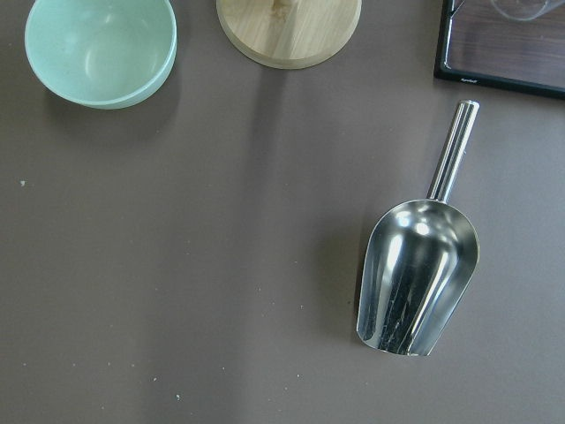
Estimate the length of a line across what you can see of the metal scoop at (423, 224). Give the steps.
Physical size: about 8.3 cm
Edge pixels: (392, 209), (477, 251)
Apparent size = sqrt((477 - 392)^2 + (251 - 209)^2) = 95 px
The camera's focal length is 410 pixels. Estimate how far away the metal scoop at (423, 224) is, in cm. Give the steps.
Distance = focal length * physical size / apparent size = 410 * 8.3 / 95 = 35.8 cm
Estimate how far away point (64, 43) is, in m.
0.39
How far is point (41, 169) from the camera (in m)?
0.40
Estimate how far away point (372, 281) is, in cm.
37.4
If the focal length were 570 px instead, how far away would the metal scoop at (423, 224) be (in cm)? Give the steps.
Distance = focal length * physical size / apparent size = 570 * 8.3 / 95 = 49.8 cm
